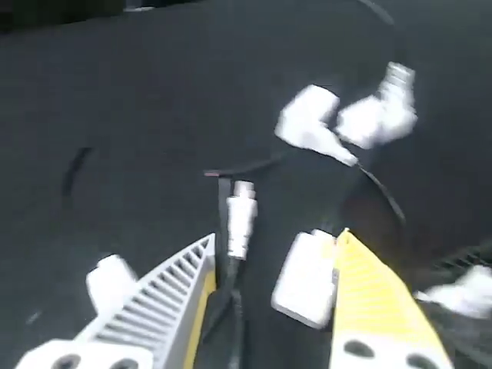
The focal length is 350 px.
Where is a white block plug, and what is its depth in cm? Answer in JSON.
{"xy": [304, 284], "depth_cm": 20.3}
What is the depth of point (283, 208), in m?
0.25
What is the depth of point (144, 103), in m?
0.31
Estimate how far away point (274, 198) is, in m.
0.26
